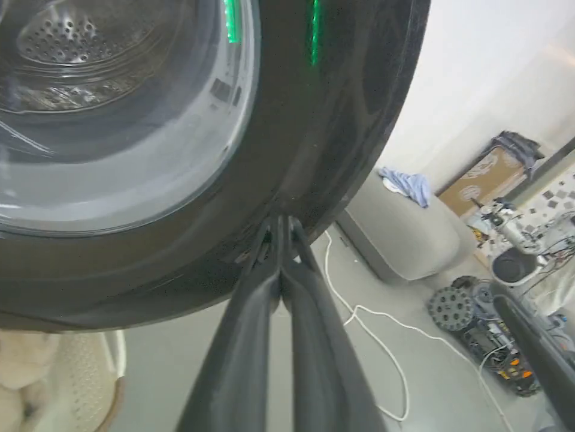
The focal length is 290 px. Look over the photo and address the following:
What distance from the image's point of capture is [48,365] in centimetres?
33.7

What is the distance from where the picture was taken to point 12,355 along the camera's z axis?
12.66 inches

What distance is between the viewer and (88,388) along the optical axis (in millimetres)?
391

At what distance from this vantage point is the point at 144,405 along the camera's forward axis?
48.9 cm

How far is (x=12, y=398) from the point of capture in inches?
12.59

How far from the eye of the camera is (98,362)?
40.0 centimetres

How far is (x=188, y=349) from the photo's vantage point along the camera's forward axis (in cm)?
60.8
